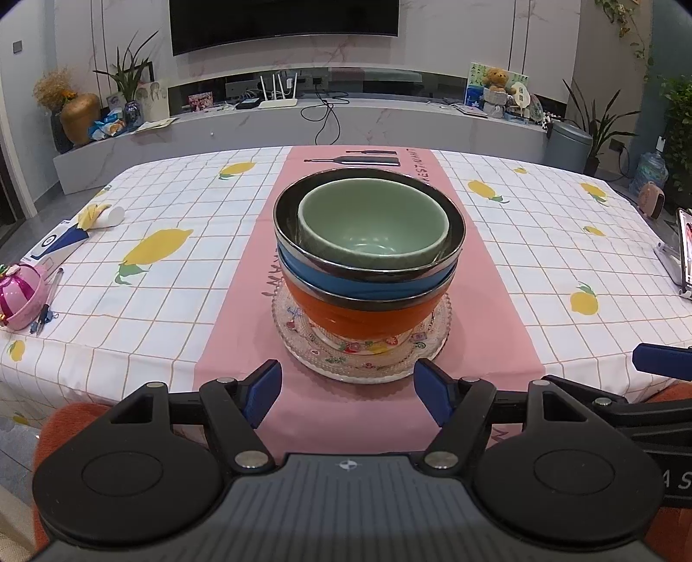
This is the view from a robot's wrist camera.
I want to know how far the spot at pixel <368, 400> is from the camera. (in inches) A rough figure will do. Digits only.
9
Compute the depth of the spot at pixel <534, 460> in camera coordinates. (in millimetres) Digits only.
53
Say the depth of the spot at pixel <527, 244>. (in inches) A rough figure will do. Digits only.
15
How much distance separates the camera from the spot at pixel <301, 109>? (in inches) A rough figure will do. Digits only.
54
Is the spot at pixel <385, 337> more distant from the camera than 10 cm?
yes
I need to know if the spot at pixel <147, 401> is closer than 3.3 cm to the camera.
no
